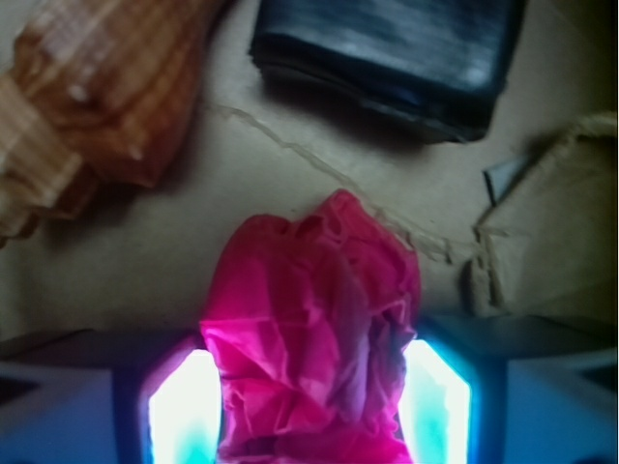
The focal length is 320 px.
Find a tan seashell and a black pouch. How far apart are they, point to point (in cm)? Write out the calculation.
Tan seashell: at (87, 107), depth ≈ 3.8 cm
Black pouch: at (387, 47), depth ≈ 4.6 cm
Offset in the image plane ≈ 4.1 cm
Depth offset = 4.6 - 3.8 = 0.8 cm
Total distance = √(offset in the image plane² + depth offset²) = √(4.1² + 0.8²) = 4.2 cm
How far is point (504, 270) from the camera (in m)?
0.08
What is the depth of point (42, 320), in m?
0.07
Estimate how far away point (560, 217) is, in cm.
7.4
